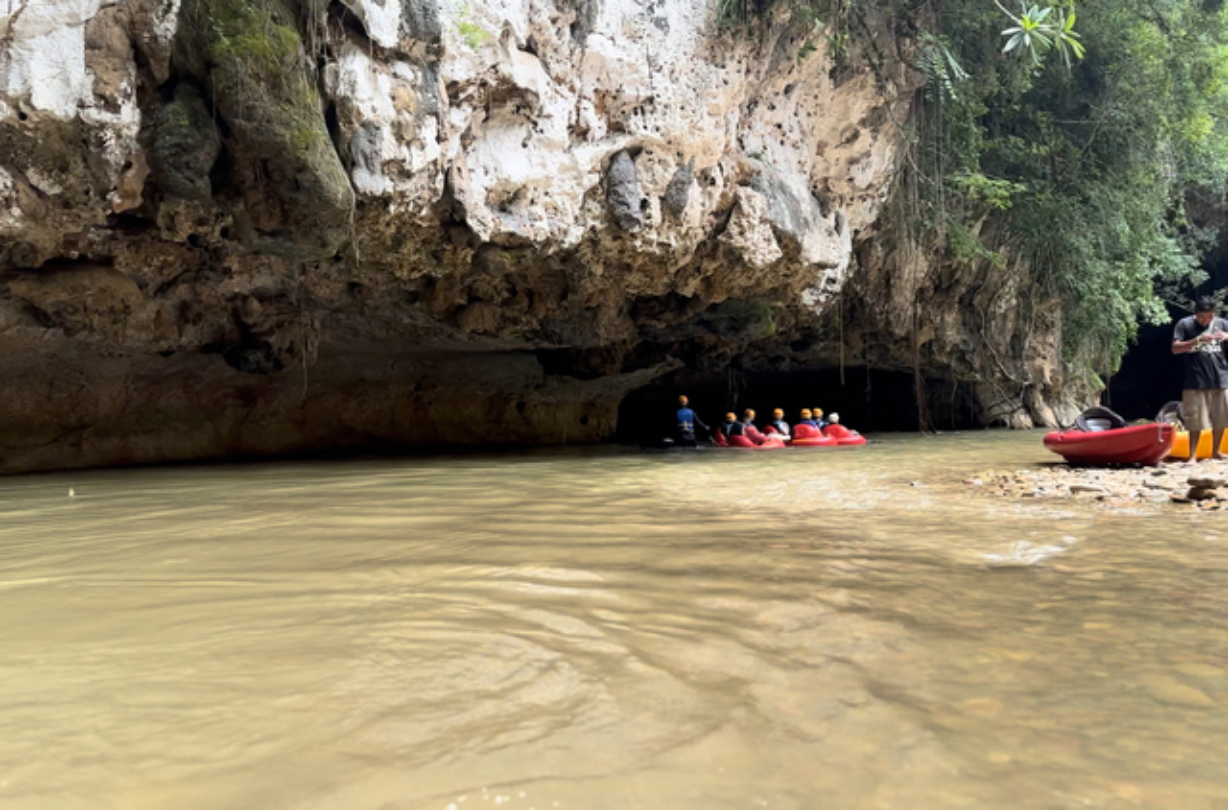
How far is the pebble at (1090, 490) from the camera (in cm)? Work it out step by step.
Edge pixels: (1068, 489), (1106, 491)
True size: about 24.3 cm
Size in the image = sqrt((1106 - 1068)^2 + (491 - 489)^2) = 38 px
Focal length: about 780 px
Distance from the camera = focal length * true size / size in the image = 780 * 24.3 / 38 = 498.8 cm
